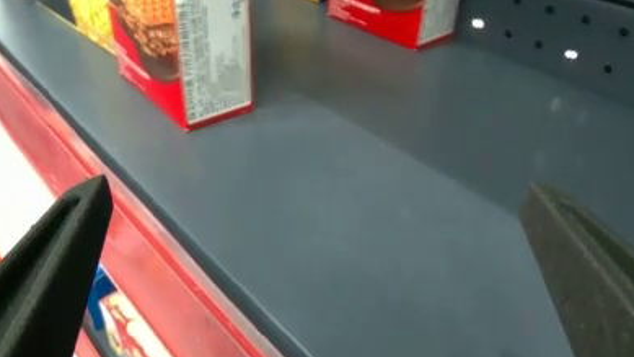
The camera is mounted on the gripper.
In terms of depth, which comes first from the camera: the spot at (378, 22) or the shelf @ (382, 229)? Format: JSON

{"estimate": "shelf @ (382, 229)"}

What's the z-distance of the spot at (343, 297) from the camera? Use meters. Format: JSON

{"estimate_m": 0.186}

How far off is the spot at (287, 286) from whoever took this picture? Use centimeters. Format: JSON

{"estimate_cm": 18.9}

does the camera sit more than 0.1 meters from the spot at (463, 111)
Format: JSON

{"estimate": true}

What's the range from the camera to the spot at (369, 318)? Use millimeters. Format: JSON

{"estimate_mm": 180}

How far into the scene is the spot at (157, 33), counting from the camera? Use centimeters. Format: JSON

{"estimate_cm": 24.4}

